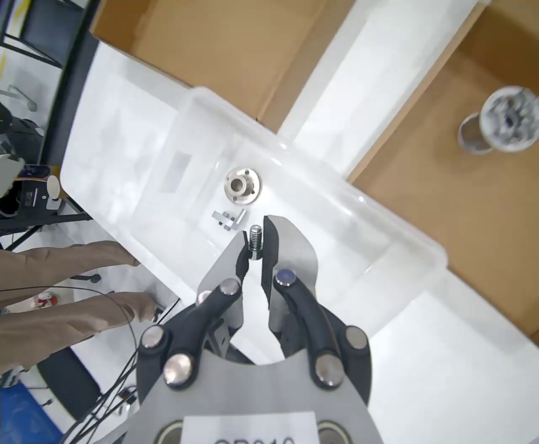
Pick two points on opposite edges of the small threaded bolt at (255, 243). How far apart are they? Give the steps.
True size ≈ 2.1 cm
Edges: (255, 224), (255, 260)
Size in pixels = 260 - 224 = 36 px
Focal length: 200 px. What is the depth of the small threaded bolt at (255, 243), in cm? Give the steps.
Depth = focal length × true size / size in pixels = 200 × 2.1 / 36 = 11.7 cm
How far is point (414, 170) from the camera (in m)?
0.23
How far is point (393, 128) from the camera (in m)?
0.18
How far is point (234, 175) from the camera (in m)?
0.29
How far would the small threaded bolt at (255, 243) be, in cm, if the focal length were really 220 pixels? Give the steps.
Depth = focal length × true size / size in pixels = 220 × 2.1 / 36 = 12.8 cm
